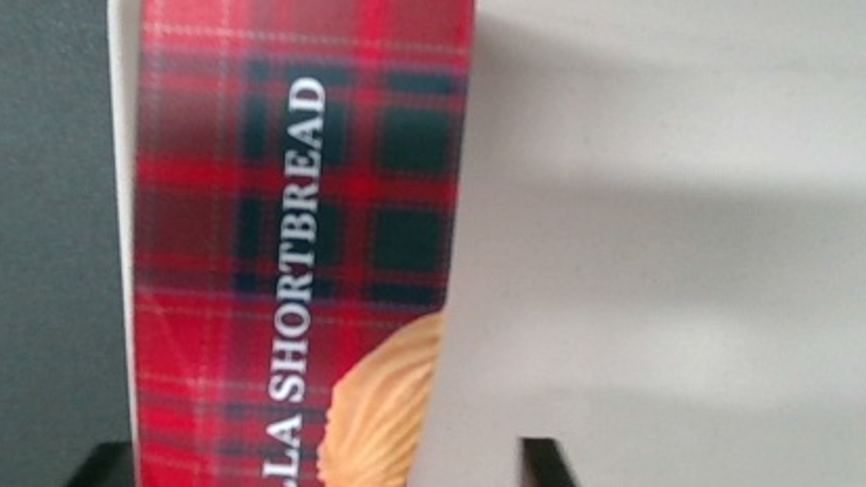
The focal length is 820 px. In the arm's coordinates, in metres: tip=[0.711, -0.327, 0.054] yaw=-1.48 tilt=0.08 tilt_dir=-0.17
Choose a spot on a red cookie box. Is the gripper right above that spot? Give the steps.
Red cookie box: at (292, 292)
Spot straight below the gripper: (320, 458)
Gap right in the picture ≈ 0.000 m
Gap up in the picture ≈ 0.046 m
Picture right, in the arm's axes = (cos(yaw), sin(yaw)) = (cos(-1.48), sin(-1.48)) = (0.091, -0.996)
Picture up, in the arm's axes = (-sin(yaw), cos(yaw)) = (0.996, 0.091)
Move = gap right × picture right + gap up × picture up = 0.000 × (0.091, -0.996) + 0.046 × (0.996, 0.091) = (0.046, 0.004) m
Target = tip + move = (0.711, -0.327) + (0.046, 0.004) = (0.757, -0.323) m
Distance to move = √(0.046² + 0.004²) = 0.046 m
Lined up (within 0.02 m)? 0.046 ≥ 0.02, so no
